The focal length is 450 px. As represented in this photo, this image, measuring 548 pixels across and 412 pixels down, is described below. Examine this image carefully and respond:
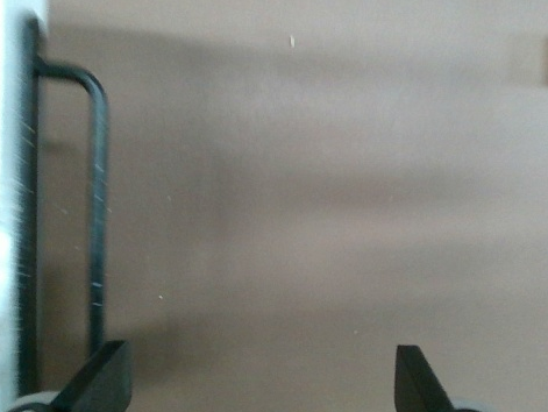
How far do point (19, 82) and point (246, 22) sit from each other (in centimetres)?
20.9

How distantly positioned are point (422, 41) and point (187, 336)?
12.98 inches

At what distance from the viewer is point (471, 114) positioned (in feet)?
1.37

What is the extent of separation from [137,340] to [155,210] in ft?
0.35

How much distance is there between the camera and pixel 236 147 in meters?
0.37

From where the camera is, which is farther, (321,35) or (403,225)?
(403,225)

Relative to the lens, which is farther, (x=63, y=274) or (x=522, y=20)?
(x=522, y=20)

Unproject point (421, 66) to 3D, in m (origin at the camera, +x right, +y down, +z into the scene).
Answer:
(0.134, -0.126, 0.402)

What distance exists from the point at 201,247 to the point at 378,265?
15.9 centimetres

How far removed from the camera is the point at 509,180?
432mm

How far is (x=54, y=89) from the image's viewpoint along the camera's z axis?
338mm

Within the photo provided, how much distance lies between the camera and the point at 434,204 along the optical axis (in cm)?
41.5

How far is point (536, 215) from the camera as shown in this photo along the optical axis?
0.44 metres

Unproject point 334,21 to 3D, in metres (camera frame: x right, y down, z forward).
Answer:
(0.052, -0.158, 0.381)

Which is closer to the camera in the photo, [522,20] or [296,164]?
[296,164]

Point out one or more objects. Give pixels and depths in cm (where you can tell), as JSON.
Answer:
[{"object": "panel", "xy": [4, 69], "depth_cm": 18.7}, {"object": "handle", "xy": [95, 207]}]

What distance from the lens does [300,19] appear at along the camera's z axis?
1.229 ft

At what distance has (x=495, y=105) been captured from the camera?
0.42 meters
